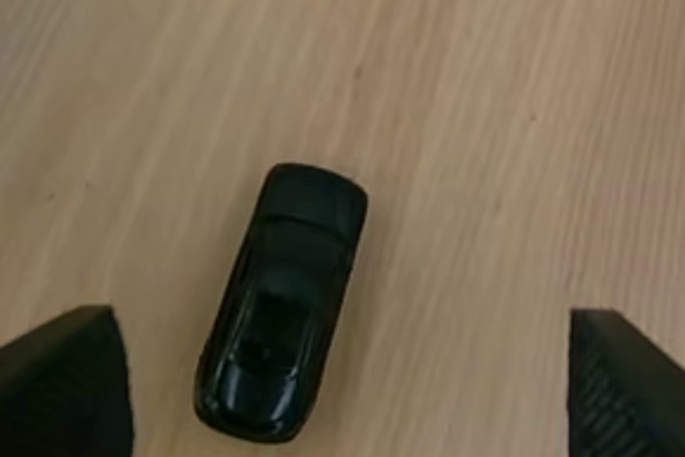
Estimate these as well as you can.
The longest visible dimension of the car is 2.6 inches.
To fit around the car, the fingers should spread 1.1 inches.
